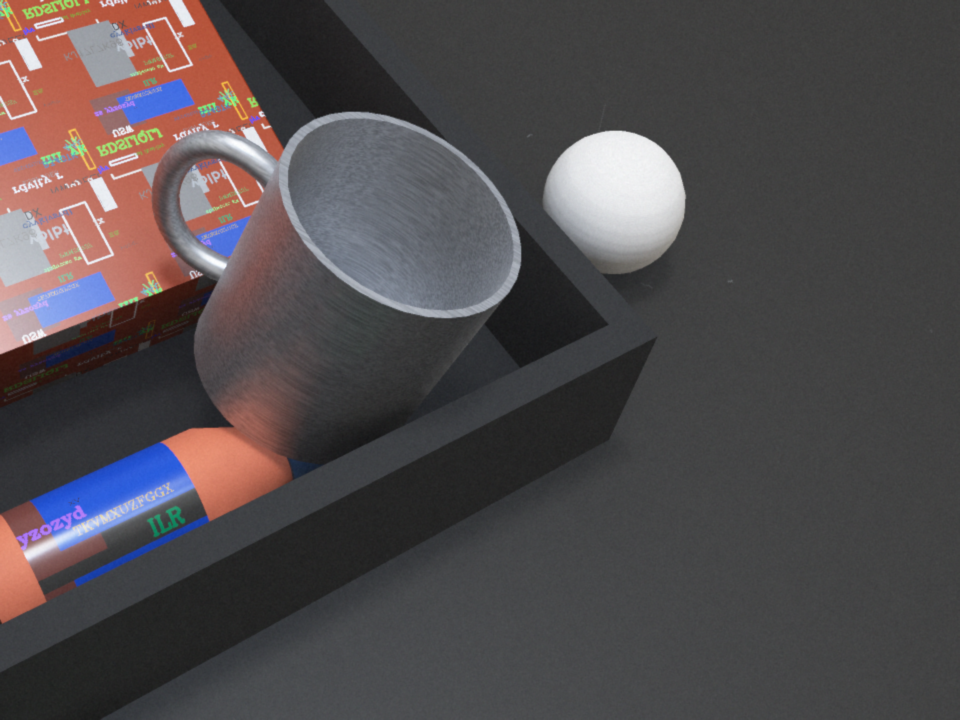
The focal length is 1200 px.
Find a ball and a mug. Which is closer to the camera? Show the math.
Ball: pixel (616, 200), depth: about 53.2 cm
Mug: pixel (312, 322), depth: about 39.0 cm
Compare the depths: 39.0 < 53.2
Closer: mug
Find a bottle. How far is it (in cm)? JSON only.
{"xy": [130, 511], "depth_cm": 41.4}
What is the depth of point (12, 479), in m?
0.464
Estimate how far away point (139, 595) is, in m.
0.369
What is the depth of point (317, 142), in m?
0.419
